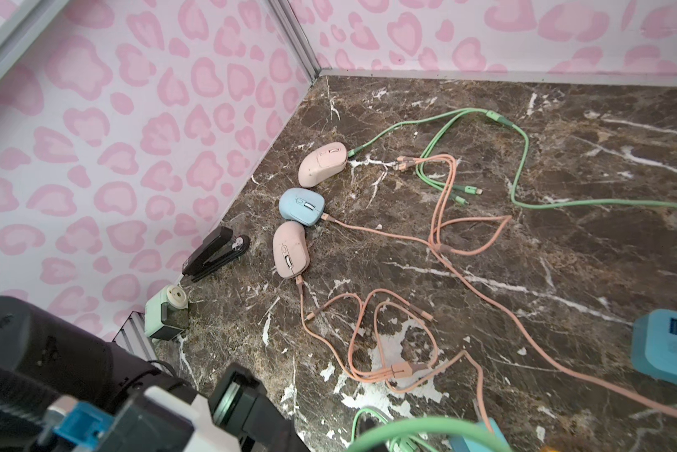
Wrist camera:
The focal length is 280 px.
A gripper closing on the blue mouse needs an opening of about 5.7 cm.
